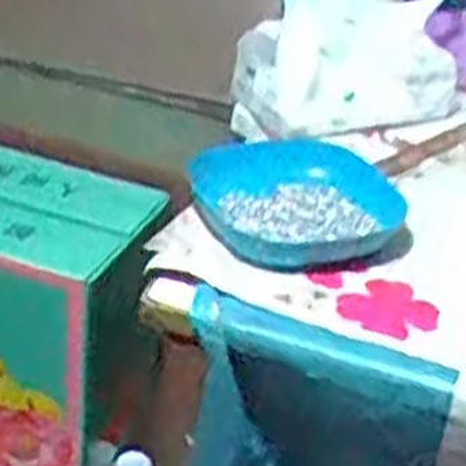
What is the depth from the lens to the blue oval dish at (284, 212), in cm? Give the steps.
Opposite edges: (198, 214), (404, 197)
Physical span across the view ≈ 14.6 cm
Apparent span = √((404 − 198)² + (214 − 197)²) = 207 px
Focal length ≈ 1070 px
Depth = focal length × physical span / apparent span = 1070 × 14.6 / 207 = 75.5 cm
